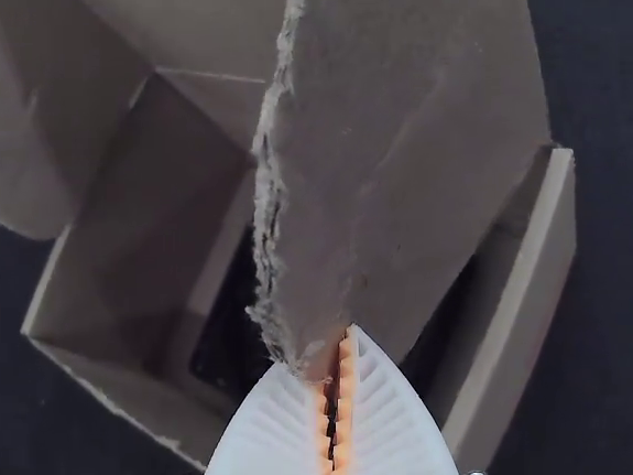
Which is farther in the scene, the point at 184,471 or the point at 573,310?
the point at 184,471

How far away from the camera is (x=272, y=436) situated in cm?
11.6

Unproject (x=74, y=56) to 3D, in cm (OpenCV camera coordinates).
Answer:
(-9.1, -6.8, 20.2)

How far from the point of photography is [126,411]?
188 millimetres

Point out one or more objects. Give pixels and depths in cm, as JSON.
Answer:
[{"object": "box", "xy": [132, 216], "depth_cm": 25.3}, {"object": "fan", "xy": [225, 325], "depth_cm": 25.5}]

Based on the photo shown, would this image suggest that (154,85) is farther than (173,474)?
No

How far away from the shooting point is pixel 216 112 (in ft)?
0.871

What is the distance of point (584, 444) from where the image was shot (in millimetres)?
203

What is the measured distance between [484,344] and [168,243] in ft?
0.564

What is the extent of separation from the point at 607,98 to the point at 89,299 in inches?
9.89

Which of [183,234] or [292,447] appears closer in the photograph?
[292,447]

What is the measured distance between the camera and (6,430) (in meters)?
0.338

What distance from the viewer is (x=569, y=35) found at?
10.54 inches

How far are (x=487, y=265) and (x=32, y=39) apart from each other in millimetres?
200

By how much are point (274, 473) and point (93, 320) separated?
164 mm

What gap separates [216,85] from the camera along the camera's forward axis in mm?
233

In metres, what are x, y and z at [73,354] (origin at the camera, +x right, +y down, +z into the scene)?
(-0.103, 0.049, 0.234)

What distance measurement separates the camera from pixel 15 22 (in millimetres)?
174
